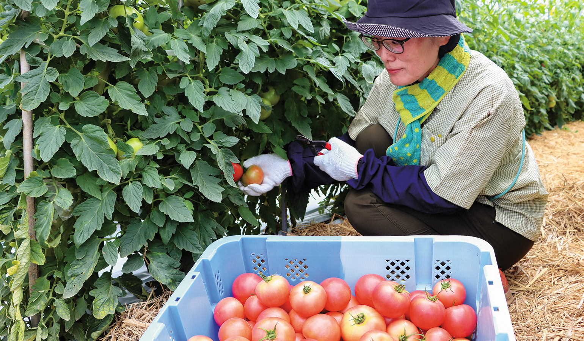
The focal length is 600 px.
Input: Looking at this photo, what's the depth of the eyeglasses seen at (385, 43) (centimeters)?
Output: 146.2
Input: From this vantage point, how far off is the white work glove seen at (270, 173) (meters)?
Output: 1.640
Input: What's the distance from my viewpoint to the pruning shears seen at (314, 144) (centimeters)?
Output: 163.5
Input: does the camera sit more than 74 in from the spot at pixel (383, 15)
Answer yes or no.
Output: No.
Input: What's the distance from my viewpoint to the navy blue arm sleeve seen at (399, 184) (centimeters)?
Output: 153.4
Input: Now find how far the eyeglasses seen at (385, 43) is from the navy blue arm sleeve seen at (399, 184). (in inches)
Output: 14.1
